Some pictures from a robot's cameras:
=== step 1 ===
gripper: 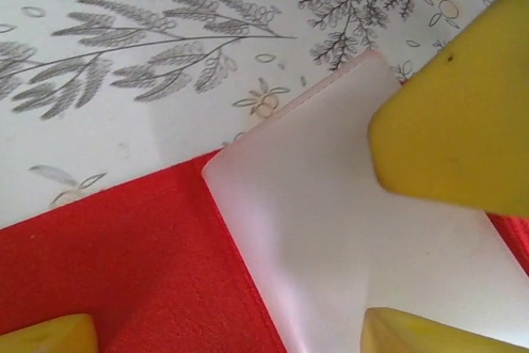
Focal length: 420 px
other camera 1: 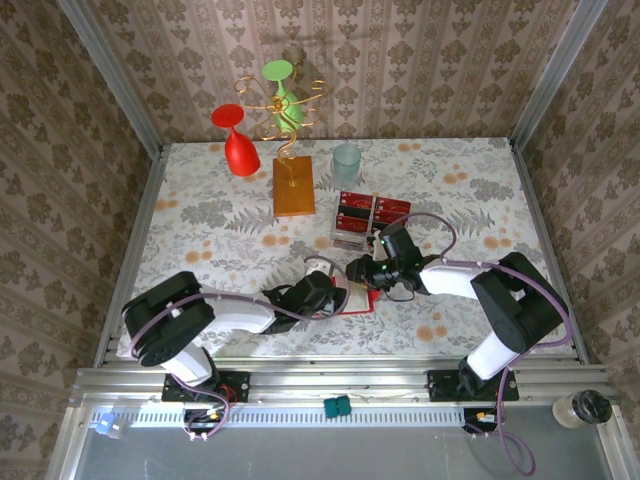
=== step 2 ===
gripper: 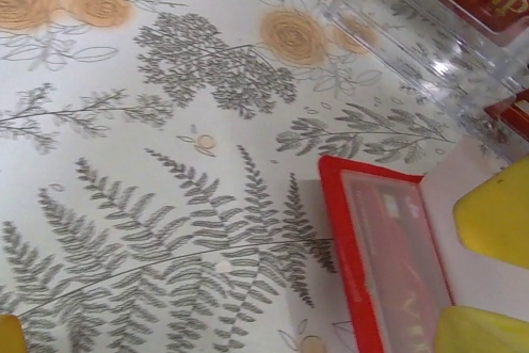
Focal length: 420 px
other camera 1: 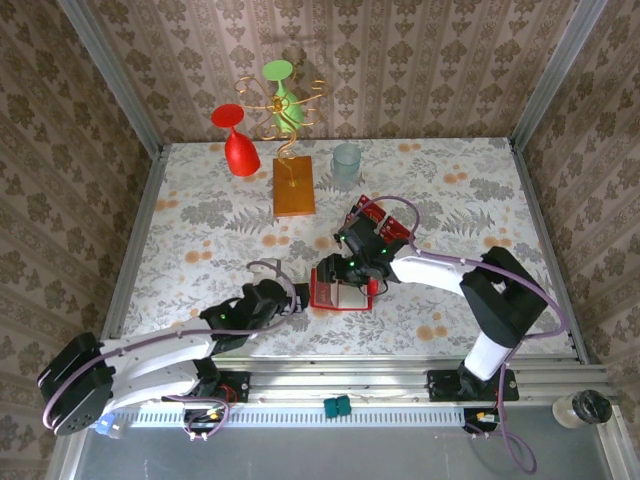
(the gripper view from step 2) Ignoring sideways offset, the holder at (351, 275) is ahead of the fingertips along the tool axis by 55 millimeters.
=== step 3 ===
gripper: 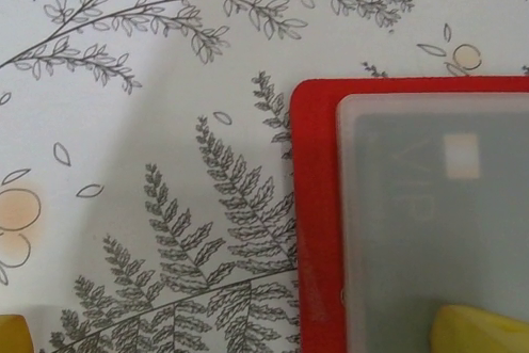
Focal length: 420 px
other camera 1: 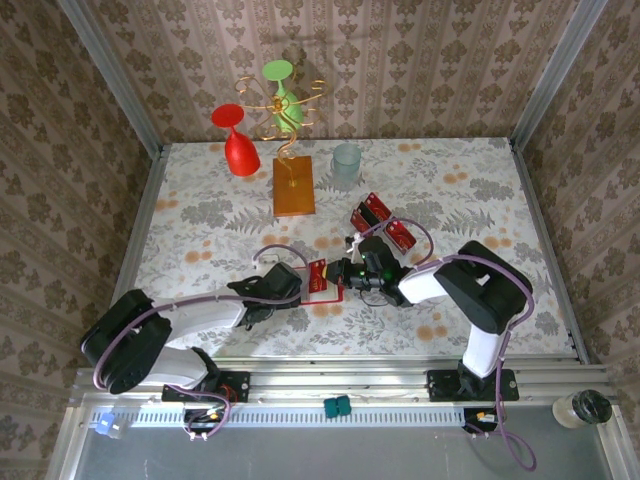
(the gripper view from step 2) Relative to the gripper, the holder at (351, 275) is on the right.
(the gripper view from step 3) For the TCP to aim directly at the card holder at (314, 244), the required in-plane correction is 21 millimeters to the right and 13 millimeters up.
